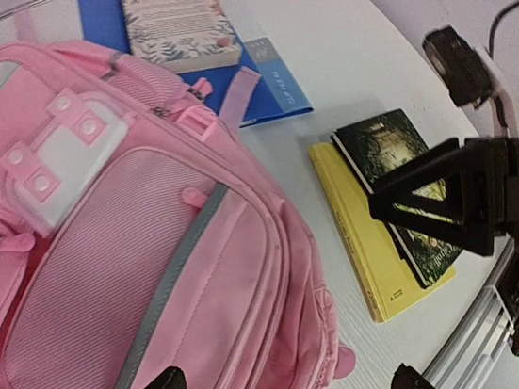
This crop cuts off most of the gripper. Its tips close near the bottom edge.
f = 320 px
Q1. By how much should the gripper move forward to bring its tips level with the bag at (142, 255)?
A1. 11.5 cm.

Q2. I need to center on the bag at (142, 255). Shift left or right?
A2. Left.

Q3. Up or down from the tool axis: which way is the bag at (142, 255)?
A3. Down.

